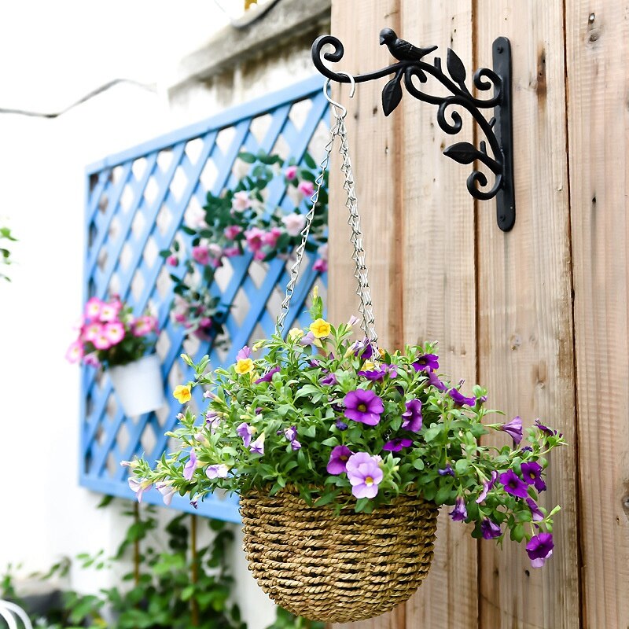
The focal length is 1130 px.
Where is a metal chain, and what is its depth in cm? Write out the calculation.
Position in the image: (353, 239)
Endpoints: (325, 88), (374, 350)
Apparent size = sqrt((374 - 325)^2 + (350 - 88)^2) = 267 px
Real size: about 33.0 cm
Depth = focal length * real size / apparent size = 1130 * 33.0 / 267 = 139.7 cm
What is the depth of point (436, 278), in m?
1.548
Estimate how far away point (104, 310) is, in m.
2.637
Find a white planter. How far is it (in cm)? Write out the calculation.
Position in the image: (139, 385)
Endpoints: (139, 359), (139, 414)
Apparent size = 414 - 359 = 55 px
Real size: about 12.8 cm
Depth = focal length * real size / apparent size = 1130 * 12.8 / 55 = 263.0 cm
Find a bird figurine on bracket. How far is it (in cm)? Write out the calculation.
Position in the image: (402, 46)
Endpoints: (380, 36), (423, 56)
Apparent size = sqrt((423 - 380)^2 + (56 - 36)^2) = 47 px
Real size: about 5.6 cm
Depth = focal length * real size / apparent size = 1130 * 5.6 / 47 = 134.6 cm
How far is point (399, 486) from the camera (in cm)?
122.9
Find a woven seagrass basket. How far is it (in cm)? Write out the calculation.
Position in the image: (336, 554)
Endpoints: (244, 548), (431, 559)
Apparent size = sqrt((431 - 244)^2 + (559 - 548)^2) = 187 px
Real size: about 20.7 cm
Depth = focal length * real size / apparent size = 1130 * 20.7 / 187 = 125.1 cm
